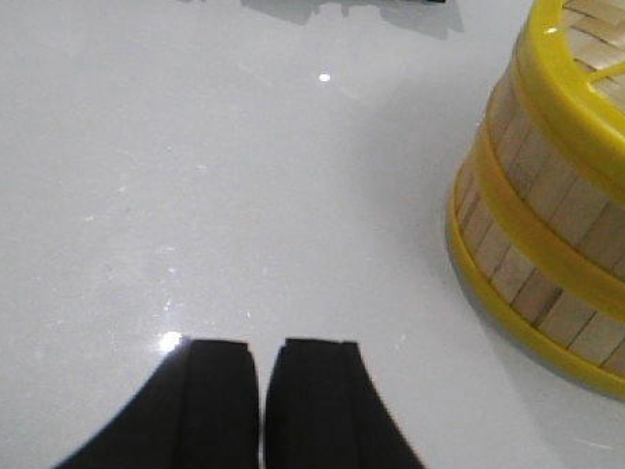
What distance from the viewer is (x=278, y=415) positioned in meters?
0.095

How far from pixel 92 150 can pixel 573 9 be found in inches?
11.60

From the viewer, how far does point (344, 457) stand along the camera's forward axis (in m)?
0.085

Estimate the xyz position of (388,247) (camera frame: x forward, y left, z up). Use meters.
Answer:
(0.431, -0.047, -0.008)

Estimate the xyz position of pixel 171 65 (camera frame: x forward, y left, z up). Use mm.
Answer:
(518, 108, 129)

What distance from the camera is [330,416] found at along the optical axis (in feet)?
0.307

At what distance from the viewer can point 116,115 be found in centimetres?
47.1

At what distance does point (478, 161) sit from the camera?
0.402 meters

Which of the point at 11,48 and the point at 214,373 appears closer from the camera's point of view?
the point at 214,373

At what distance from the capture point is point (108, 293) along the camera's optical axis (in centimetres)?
37.5

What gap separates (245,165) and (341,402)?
37.1 cm

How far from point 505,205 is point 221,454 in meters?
0.313

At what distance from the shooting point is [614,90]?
0.318m

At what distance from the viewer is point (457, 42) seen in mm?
593

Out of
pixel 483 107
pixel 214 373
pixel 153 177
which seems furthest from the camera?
pixel 483 107

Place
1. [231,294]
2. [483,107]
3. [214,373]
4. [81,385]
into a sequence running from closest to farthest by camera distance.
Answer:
[214,373], [81,385], [231,294], [483,107]

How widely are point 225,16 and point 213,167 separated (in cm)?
18.3

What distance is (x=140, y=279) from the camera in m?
0.384

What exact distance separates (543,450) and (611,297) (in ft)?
0.278

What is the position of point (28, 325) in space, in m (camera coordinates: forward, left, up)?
(0.354, 0.150, -0.048)

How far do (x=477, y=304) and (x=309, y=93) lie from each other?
0.209 metres

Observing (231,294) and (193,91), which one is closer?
(231,294)
